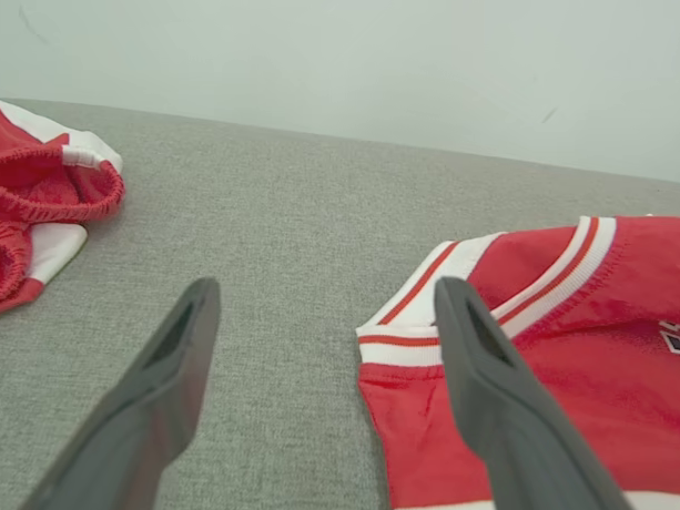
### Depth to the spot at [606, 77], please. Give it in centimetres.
Approx. 57.6cm

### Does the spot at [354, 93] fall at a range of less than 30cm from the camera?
Nope

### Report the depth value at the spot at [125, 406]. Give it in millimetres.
Approx. 74mm

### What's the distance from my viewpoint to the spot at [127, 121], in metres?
Approx. 0.377m

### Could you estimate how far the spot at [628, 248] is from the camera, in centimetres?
Approx. 22.2cm

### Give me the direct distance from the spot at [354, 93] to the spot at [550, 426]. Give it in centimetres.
Approx. 53.0cm

